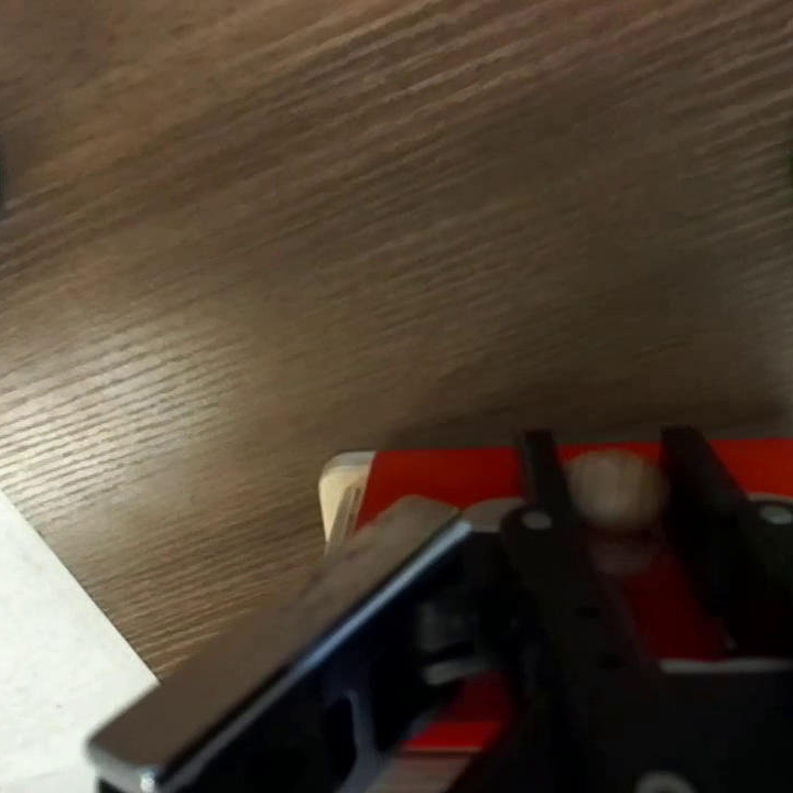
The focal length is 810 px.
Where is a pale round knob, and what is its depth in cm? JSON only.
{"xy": [617, 480], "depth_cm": 16.1}
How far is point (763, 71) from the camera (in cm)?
18.0
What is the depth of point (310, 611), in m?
0.11
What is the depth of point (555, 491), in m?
0.14
